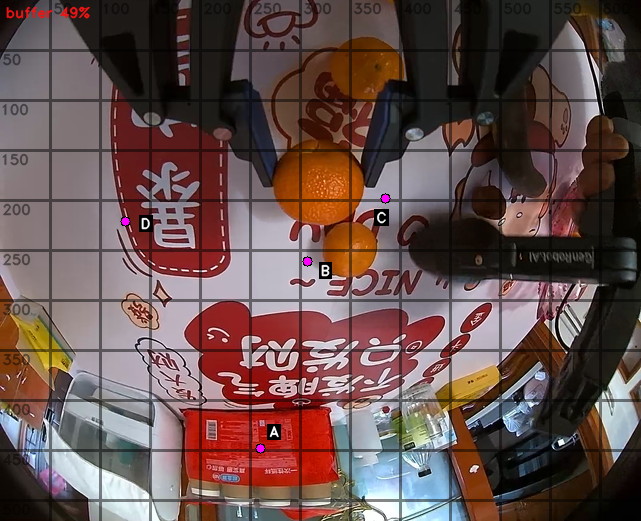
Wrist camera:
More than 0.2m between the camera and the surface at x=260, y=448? Yes
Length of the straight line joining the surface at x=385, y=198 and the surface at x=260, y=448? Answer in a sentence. The vector from the surface at x=385, y=198 to the surface at x=260, y=448 has a length of 0.420m.
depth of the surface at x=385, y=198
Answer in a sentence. Looking through the camera, the surface at x=385, y=198 is about 0.176m away.
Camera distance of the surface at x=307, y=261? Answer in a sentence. From the viewpoint of this photo, the surface at x=307, y=261 is 0.197m away.
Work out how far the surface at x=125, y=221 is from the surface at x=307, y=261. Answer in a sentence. The actual distance between the surface at x=125, y=221 and the surface at x=307, y=261 is close to 0.157m.
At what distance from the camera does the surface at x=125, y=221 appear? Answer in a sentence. The surface at x=125, y=221 has a depth from the camera of 0.153m.
